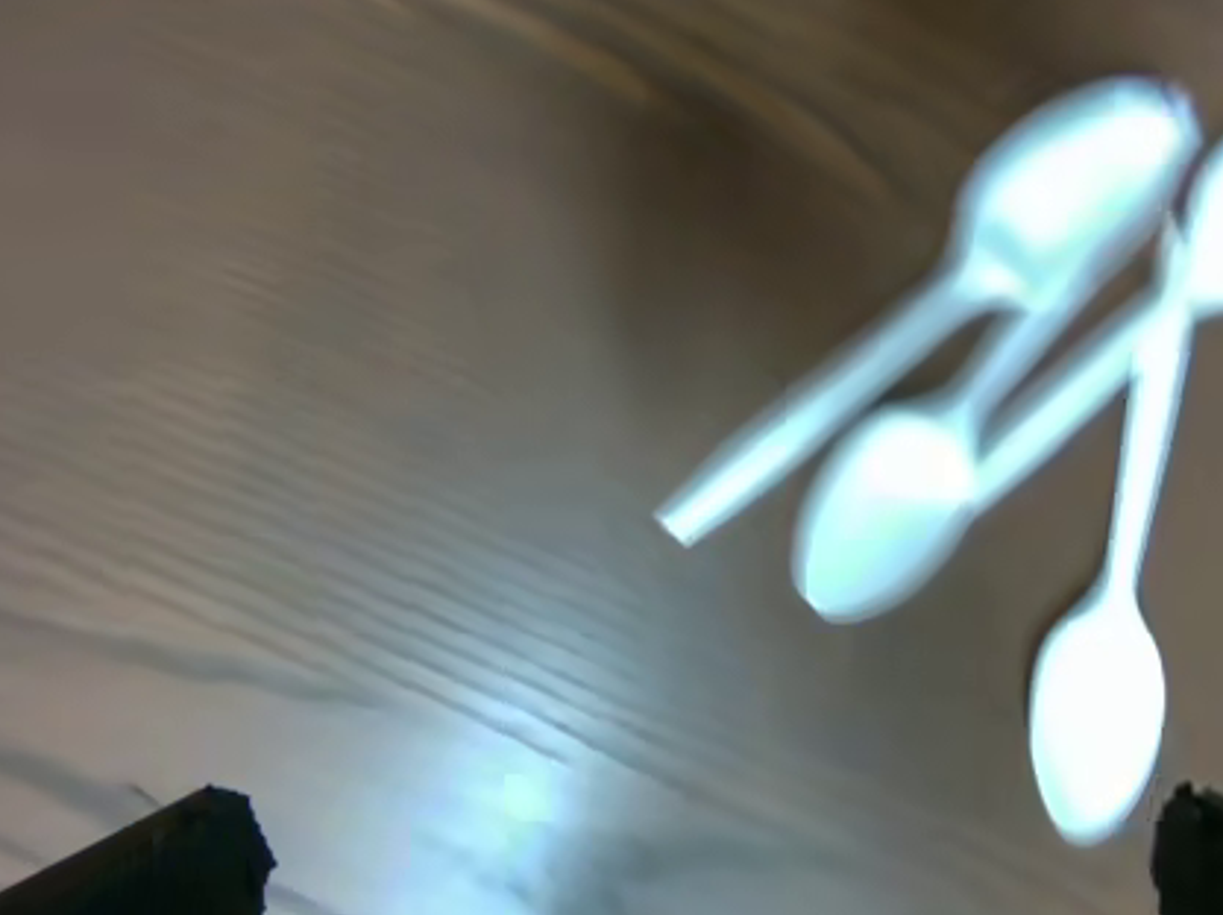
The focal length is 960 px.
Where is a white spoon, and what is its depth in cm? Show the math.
Pixel: (1074, 180)
Endpoints: (786, 474), (1172, 88)
Span in the image = √((1172 − 786)² + (474 − 88)²) = 546 px
True span ≈ 14.9 cm
Depth = focal length × true span / span in the image = 960 × 14.9 / 546 = 26.2 cm
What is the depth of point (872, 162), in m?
0.259
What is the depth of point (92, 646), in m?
0.269
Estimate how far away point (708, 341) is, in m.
0.263
